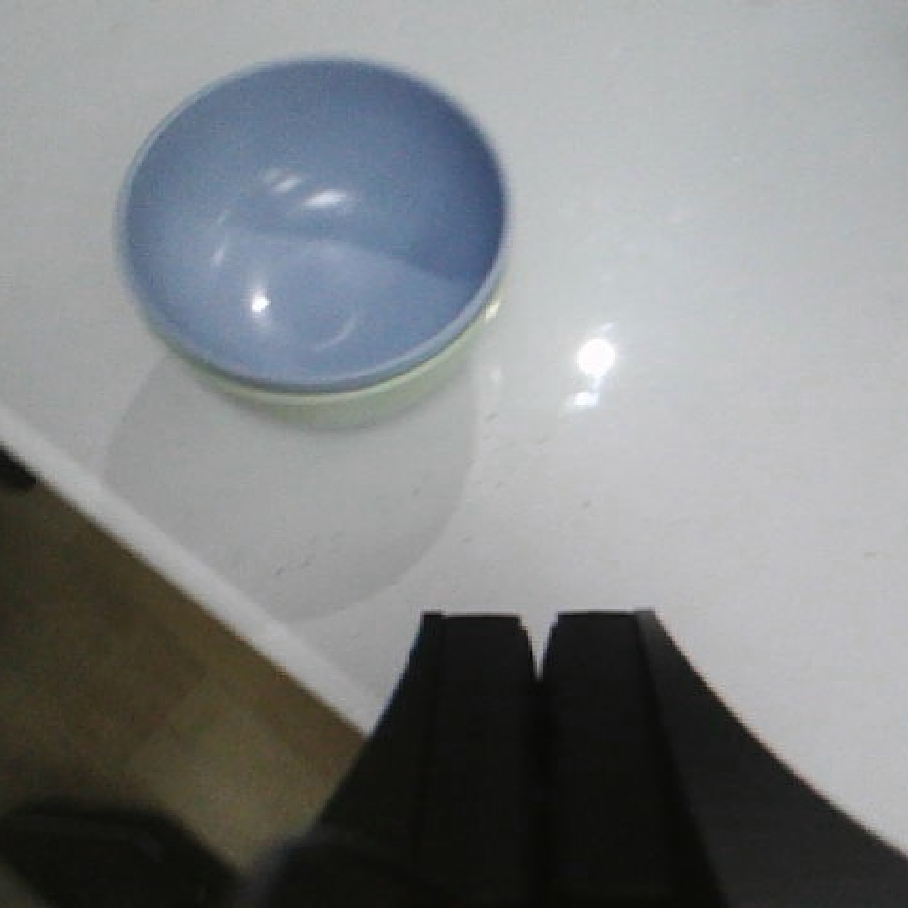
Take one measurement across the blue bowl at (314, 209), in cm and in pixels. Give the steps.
Physical span ~ 13.2 cm
Edges: (121, 211), (504, 240)
Span in pixels = sqrt((504 - 121)**2 + (240 - 211)**2) = 384 px
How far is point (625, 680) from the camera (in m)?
0.101
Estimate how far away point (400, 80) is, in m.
0.352
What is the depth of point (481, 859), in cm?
7.5
